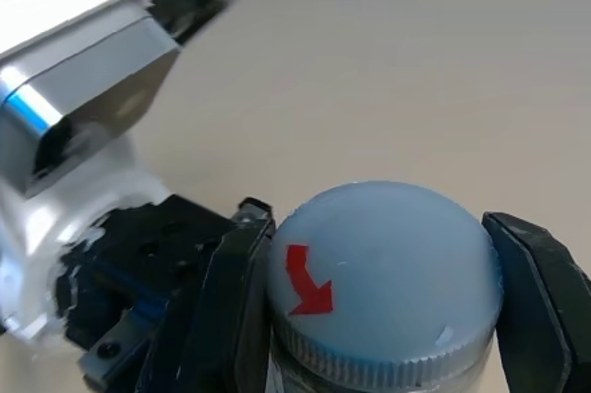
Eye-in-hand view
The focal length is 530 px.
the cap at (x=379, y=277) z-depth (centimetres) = 10.7
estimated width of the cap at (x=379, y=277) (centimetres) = 4.8
